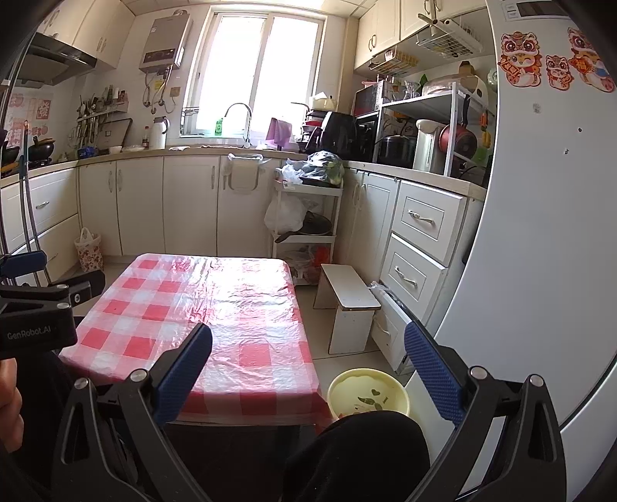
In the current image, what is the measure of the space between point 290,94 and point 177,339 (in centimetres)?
194.8

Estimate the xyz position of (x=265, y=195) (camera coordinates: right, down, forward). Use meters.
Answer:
(-0.256, -0.373, 1.339)

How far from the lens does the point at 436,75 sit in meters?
0.97

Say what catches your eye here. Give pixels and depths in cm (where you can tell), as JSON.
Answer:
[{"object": "white fridge", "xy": [548, 232]}, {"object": "white stool", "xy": [349, 305], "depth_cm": 85.5}, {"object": "yellow basin", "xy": [368, 394], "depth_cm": 59.0}]

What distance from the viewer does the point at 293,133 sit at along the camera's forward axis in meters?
1.69

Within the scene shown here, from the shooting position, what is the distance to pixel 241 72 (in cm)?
145.1

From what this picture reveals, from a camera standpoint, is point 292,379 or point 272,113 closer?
point 292,379

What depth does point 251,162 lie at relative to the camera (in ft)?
3.77

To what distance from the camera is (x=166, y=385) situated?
64mm

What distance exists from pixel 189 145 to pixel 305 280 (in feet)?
4.56

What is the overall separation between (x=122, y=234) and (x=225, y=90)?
1360mm

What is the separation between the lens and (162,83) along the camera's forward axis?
1.22 m

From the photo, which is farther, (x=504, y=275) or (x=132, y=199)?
(x=132, y=199)

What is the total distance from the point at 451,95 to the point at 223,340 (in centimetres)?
115.4

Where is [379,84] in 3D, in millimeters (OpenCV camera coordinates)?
(465, -1157, 1212)

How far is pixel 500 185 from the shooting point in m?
0.32

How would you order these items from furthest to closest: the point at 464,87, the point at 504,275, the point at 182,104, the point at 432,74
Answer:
1. the point at 182,104
2. the point at 432,74
3. the point at 464,87
4. the point at 504,275

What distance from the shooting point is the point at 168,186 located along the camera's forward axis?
3.921 feet
